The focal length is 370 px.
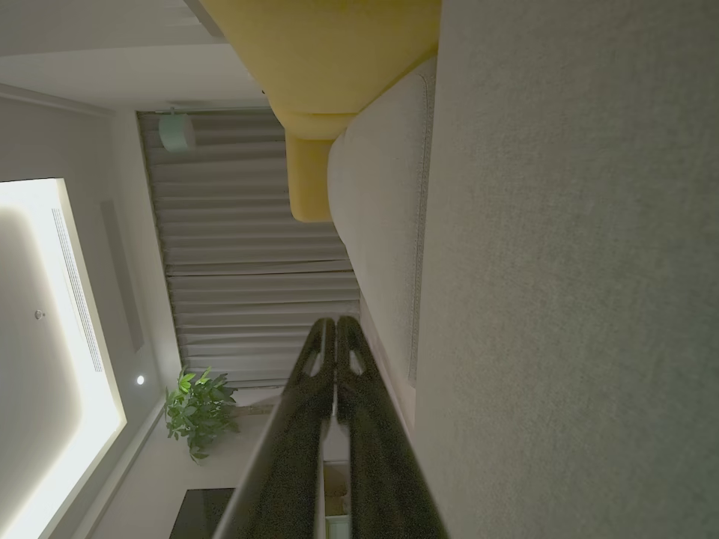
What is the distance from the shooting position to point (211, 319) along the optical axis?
3.865 meters

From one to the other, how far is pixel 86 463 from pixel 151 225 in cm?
216.9

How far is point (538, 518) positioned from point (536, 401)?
6.1 centimetres

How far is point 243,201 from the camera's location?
359.1 cm

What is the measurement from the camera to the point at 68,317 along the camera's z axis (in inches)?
107.40

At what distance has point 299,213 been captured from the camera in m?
2.935

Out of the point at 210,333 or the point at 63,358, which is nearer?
the point at 63,358

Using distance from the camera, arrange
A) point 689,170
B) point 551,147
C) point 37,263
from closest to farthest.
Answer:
point 689,170 → point 551,147 → point 37,263

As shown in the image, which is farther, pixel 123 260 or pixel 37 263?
pixel 123 260

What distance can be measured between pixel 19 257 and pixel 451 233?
307.4cm

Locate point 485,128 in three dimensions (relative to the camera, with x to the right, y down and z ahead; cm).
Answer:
(7.9, -8.9, 24.6)

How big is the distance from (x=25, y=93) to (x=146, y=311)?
86.66 inches

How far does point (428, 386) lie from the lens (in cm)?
36.2

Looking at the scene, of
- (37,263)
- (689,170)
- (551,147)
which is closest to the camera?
(689,170)

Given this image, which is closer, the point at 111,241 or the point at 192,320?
the point at 111,241

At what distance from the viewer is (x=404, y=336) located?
650 mm

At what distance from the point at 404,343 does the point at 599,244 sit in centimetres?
51.8

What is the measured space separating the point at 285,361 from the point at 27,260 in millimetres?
2488

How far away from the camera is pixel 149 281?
363.1cm

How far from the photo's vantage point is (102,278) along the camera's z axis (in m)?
3.071

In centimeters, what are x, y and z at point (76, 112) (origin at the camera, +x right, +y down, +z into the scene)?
(-217.5, -121.6, 273.8)

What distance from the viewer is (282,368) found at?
405.8 centimetres

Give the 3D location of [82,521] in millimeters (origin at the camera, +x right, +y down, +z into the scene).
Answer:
(-2065, 1880, 2409)
